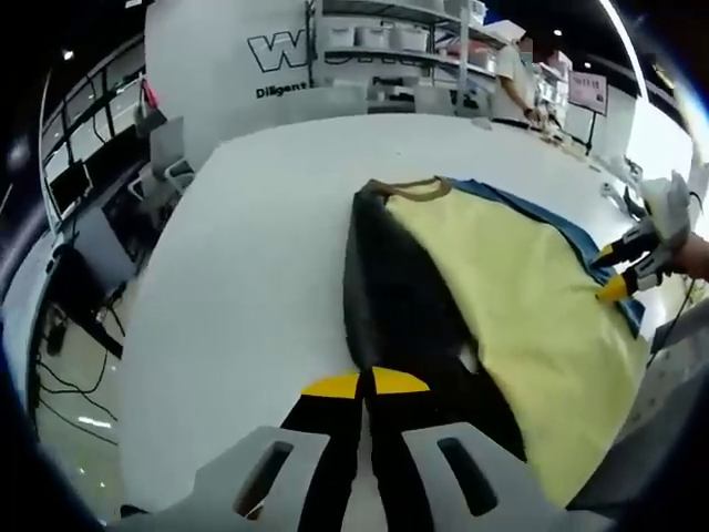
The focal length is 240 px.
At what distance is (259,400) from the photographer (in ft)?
0.461

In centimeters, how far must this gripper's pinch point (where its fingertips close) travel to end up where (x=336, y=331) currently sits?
6.1

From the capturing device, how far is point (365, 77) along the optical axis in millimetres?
2021

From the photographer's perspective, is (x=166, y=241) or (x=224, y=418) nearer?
(x=224, y=418)

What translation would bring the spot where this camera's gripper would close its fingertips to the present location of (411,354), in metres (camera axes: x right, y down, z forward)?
(0.035, 0.005, 0.014)

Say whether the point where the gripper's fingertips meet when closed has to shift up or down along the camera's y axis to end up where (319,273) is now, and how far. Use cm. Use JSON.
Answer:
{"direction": "up", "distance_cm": 4.3}

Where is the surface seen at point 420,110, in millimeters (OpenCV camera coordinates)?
(548, -1404, 1742)

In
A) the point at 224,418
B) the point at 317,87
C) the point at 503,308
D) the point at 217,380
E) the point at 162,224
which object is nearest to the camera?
the point at 224,418

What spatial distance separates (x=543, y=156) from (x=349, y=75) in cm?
228.5

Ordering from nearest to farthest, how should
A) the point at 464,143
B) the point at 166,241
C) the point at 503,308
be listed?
the point at 503,308 < the point at 166,241 < the point at 464,143

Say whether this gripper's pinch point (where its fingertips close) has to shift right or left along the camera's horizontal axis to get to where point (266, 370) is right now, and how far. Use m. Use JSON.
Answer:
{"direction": "left", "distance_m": 0.070}

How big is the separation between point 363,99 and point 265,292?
4.078 feet

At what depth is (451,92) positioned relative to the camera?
1.801 metres

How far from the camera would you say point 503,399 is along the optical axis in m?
0.125

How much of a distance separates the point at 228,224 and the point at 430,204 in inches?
11.47

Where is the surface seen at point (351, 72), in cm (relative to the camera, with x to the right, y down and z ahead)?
(-9.0, -212.2, 194.3)

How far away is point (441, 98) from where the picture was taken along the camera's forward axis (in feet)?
5.772

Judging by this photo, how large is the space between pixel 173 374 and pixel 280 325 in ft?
0.399

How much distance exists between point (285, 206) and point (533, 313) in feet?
1.118

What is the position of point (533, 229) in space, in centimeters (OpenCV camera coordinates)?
(25.3, -5.2, 27.1)

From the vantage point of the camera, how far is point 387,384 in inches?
3.49

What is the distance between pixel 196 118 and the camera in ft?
5.202

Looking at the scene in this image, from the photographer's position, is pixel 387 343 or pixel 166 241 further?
pixel 166 241

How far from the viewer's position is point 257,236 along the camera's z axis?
27.6 centimetres

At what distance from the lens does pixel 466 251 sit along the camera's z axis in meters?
0.243

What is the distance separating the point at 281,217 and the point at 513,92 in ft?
5.470

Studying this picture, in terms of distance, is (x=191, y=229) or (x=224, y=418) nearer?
(x=224, y=418)
